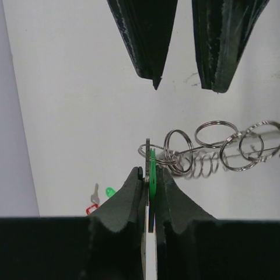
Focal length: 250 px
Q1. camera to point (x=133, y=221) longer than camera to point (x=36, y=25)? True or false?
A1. false

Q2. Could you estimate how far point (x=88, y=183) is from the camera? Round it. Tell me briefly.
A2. 57 centimeters from the camera.

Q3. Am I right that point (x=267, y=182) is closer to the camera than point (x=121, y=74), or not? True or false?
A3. true

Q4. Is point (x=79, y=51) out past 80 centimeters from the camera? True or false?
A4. false

